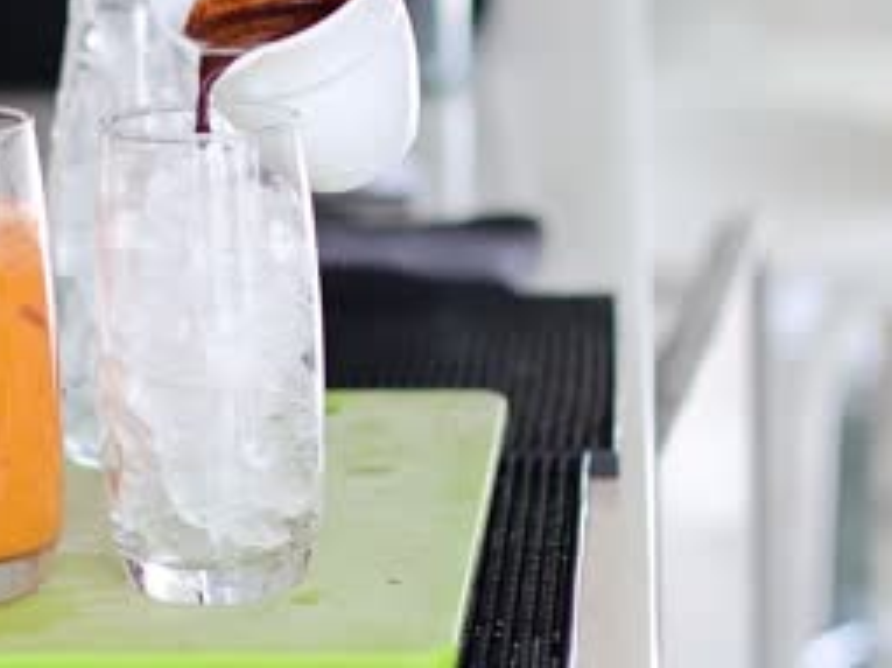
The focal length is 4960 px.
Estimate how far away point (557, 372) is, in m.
1.820
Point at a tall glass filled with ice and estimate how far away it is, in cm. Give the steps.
Position in the image: (208, 354)
Edge pixels: (187, 110), (218, 603)
Span in pixels = sqrt((218 - 187)^2 + (603 - 110)^2) = 494 px
Real span: about 14.7 cm
Distance = focal length * real span / span in pixels = 4960 * 14.7 / 494 = 147.6 cm
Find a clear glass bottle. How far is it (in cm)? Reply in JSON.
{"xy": [82, 103], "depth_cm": 168.0}
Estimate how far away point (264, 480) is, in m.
1.486
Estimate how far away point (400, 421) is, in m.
1.707
